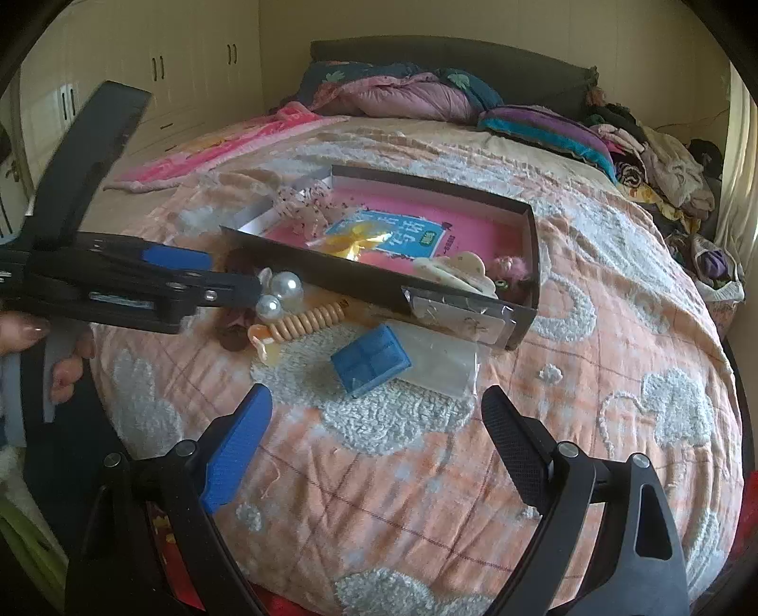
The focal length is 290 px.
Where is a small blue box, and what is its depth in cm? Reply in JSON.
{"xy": [372, 359], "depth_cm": 17.4}
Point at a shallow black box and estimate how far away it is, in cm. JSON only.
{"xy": [359, 277], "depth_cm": 22.0}
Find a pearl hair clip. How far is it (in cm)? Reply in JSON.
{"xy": [280, 294], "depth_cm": 21.4}
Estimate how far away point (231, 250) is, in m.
0.273
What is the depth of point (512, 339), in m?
0.200
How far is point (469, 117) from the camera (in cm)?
106.5
